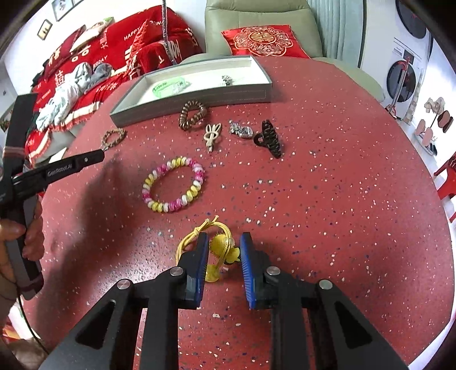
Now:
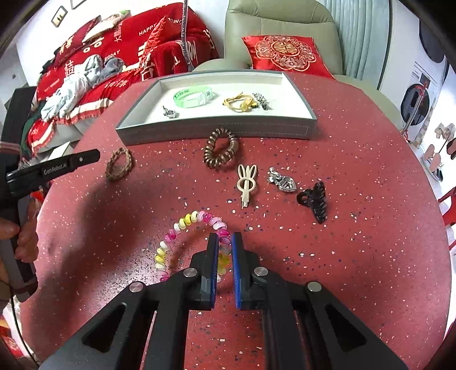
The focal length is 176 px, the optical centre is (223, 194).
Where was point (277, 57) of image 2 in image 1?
[254, 46]
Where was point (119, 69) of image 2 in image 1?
[108, 73]
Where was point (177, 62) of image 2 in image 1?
[161, 60]
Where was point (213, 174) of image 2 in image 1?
[186, 134]
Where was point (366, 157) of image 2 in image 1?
[328, 112]
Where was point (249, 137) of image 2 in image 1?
[217, 106]
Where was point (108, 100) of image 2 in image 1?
[100, 102]
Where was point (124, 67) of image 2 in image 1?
[113, 72]
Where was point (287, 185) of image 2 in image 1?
[246, 133]
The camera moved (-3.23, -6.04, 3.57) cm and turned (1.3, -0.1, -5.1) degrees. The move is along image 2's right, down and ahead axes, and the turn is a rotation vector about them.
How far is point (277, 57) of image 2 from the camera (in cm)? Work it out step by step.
In image 1: (254, 46)
Lens distortion: too large to triangulate
Estimated depth ≈ 58.8 cm
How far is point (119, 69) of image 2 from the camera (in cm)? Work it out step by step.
In image 1: (108, 73)
Lens distortion: too large to triangulate
Estimated depth ≈ 95.5 cm
